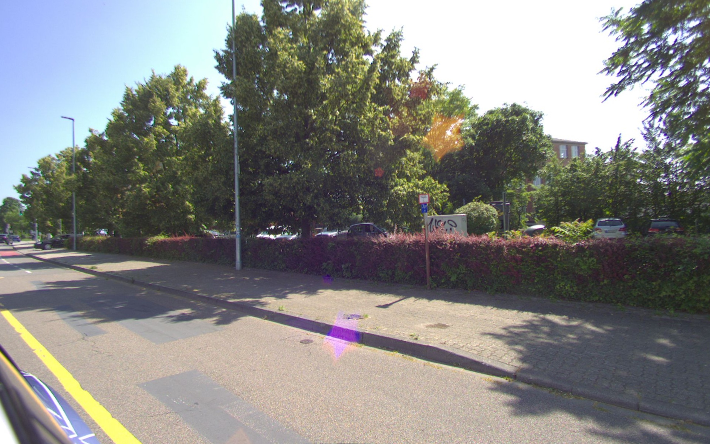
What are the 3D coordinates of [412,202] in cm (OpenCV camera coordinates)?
(200, -57, 1173)

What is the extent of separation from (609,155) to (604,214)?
4283 millimetres

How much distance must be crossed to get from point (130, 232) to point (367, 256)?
851 inches

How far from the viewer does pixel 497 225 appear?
13435 millimetres

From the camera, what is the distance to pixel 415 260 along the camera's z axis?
827 cm

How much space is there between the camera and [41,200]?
4033cm

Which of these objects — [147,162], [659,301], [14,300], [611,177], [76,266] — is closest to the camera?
[659,301]

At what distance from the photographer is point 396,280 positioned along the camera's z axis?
28.1ft

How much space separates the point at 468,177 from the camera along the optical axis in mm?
19079

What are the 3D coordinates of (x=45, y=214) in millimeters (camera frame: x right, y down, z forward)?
(-32417, -686, 39327)

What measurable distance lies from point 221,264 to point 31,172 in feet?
135

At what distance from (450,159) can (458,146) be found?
4.97 ft

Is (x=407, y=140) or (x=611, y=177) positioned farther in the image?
(x=611, y=177)

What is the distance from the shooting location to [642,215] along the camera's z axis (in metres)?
25.0

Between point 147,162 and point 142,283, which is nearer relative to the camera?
point 142,283

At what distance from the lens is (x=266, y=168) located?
12.4m

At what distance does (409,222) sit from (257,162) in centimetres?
562

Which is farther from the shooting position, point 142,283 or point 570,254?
point 142,283

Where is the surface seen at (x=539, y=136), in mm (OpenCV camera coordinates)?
(10914, -4677, 21163)

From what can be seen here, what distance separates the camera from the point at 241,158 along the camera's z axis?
1273 cm

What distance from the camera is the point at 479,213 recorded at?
542 inches

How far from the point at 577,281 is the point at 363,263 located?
4626 mm

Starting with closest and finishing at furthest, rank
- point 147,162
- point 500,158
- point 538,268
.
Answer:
point 538,268
point 500,158
point 147,162
